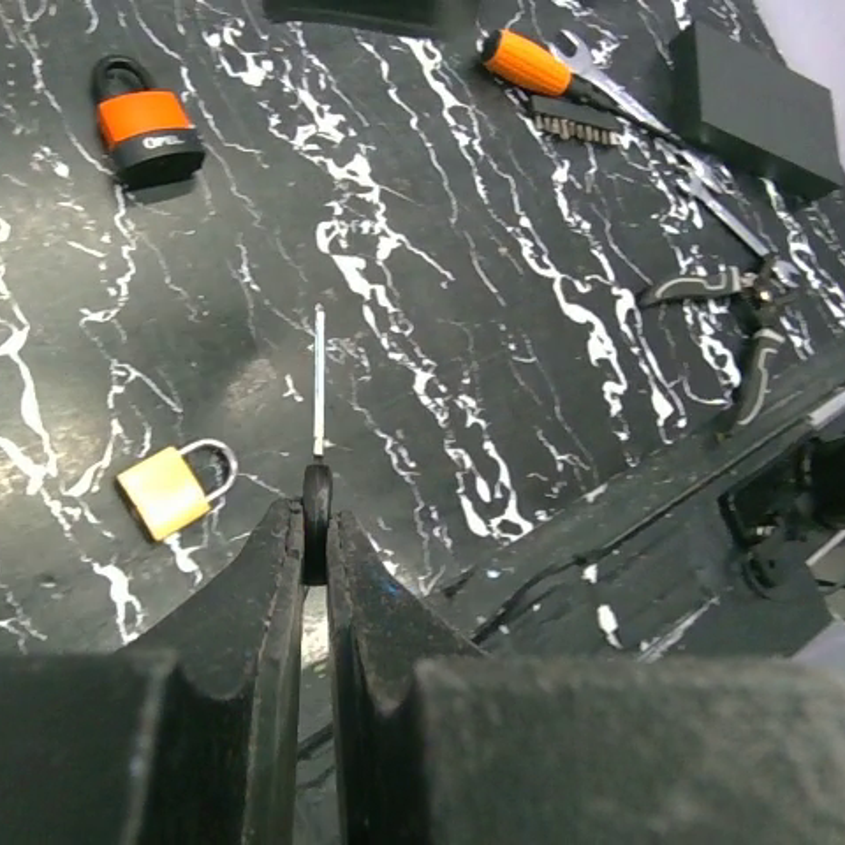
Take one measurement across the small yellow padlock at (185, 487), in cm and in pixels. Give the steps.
Actual span ≈ 3.6 cm
Endpoints: (164, 450), (202, 515)
Apparent span = √((202 − 164)² + (515 − 450)²) = 75 px
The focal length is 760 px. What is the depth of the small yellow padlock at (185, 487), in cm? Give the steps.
Distance from the camera = focal length × actual span ÷ apparent span = 760 × 3.6 ÷ 75 = 36.5 cm
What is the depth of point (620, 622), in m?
0.461
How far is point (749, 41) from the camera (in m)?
0.673
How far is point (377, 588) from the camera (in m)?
0.099
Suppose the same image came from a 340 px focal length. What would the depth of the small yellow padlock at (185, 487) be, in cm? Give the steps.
Distance from the camera = focal length × actual span ÷ apparent span = 340 × 3.6 ÷ 75 = 16.3 cm
